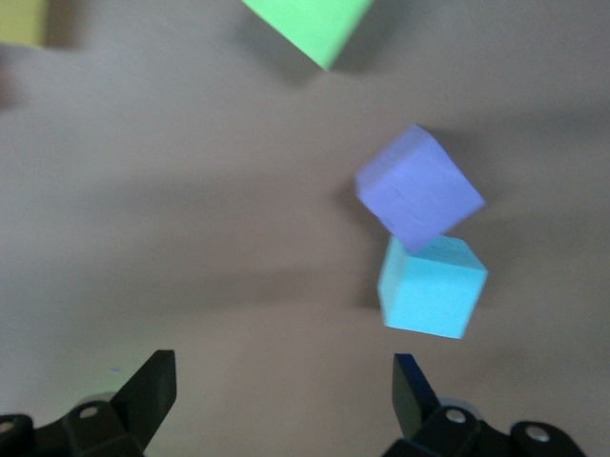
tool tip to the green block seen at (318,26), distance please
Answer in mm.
184 millimetres
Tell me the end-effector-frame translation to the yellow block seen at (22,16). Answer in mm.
Left: 188 millimetres, then up: 204 millimetres, then forward: 110 millimetres
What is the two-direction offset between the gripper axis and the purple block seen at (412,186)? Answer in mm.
Right: 77 millimetres, then up: 85 millimetres
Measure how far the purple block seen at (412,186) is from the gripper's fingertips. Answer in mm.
141 millimetres
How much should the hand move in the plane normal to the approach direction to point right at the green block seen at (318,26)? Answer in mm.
Right: 16 millimetres, then up: 174 millimetres
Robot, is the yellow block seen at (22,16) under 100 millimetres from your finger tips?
No
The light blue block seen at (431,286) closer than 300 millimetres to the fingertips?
Yes
